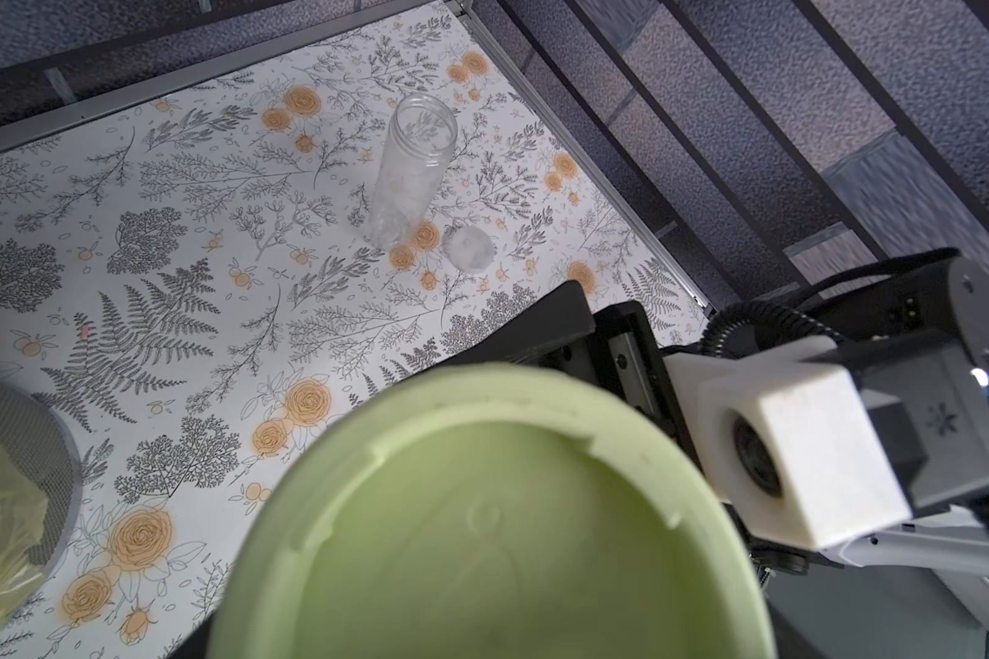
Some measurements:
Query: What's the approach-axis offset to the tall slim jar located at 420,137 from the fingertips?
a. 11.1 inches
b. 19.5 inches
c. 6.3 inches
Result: a
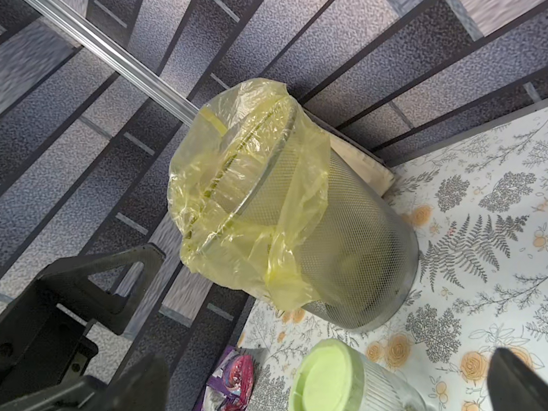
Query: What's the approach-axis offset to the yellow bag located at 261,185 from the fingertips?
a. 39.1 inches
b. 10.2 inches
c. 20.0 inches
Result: b
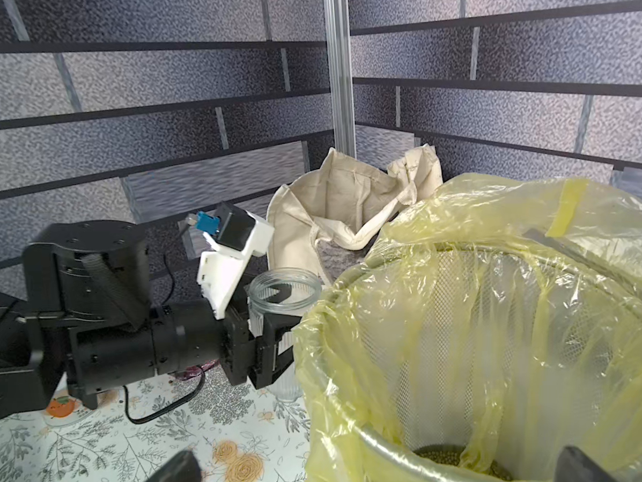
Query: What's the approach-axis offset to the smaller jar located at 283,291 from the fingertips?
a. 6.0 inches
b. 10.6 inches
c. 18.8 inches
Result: b
